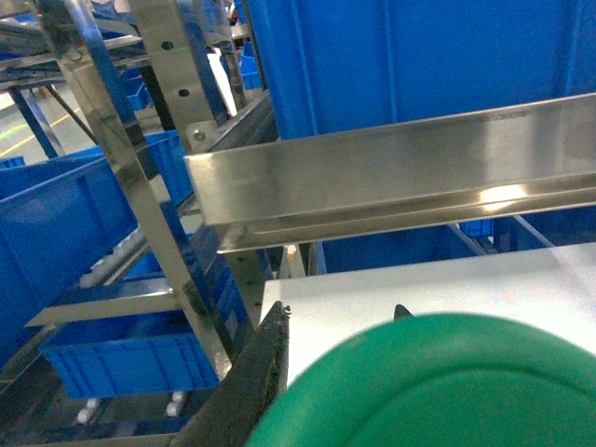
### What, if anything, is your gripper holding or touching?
I can't see it clearly holding anything; the blurred, rounded green shape close to the camera may be part of the gripper itself.

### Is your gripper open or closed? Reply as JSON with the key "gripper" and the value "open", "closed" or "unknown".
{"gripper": "unknown"}

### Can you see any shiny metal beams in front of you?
Yes, there are shiny metal beams in view.

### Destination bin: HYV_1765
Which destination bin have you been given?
HYV_1765

### What distance is the spot at 437,391 from the camera at (metres)?
That's 0.055 m.

